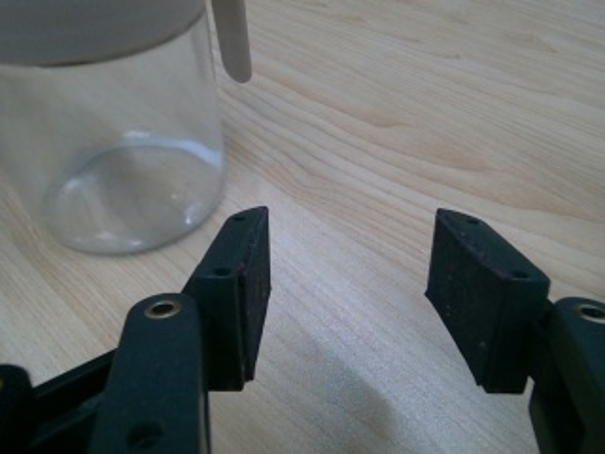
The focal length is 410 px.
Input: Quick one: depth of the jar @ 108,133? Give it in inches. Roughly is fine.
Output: I'd estimate 5 inches.
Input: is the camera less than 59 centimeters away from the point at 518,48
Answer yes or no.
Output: yes
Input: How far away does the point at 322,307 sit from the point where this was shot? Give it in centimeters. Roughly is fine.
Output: I'd say 14 centimeters.
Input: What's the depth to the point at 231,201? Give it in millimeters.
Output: The point at 231,201 sits about 177 millimeters away.
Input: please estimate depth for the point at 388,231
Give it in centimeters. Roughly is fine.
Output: The camera is 17 centimeters from the point at 388,231.
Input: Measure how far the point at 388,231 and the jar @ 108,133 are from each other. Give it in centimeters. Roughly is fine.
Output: Approximately 11 centimeters.
